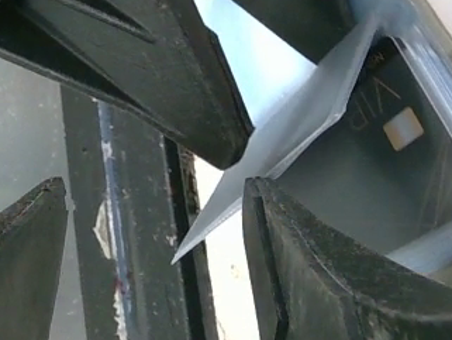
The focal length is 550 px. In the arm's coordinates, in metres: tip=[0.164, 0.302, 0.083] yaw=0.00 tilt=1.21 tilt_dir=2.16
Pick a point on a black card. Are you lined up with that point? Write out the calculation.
Black card: at (386, 177)
Where the gripper would land if lowered straight down: (338, 175)
Error right in the image ≈ 0.019 m
Error up in the image ≈ 0.001 m
Image right, in the arm's axes = (cos(yaw), sin(yaw)) = (cos(0.00), sin(0.00)) = (1.000, 0.000)
Image up, in the arm's axes = (-sin(yaw), cos(yaw)) = (0.000, 1.000)
Move = error right × image right + error up × image up = 0.019 × (1.000, 0.000) + 0.001 × (0.000, 1.000) = (0.019, 0.001) m
Target = tip + move = (0.164, 0.302) + (0.019, 0.001) = (0.183, 0.303) m
Distance to move = √(0.019² + 0.001²) = 0.019 m
Lined up (within 0.02 m)? 0.019 < 0.02, so yes
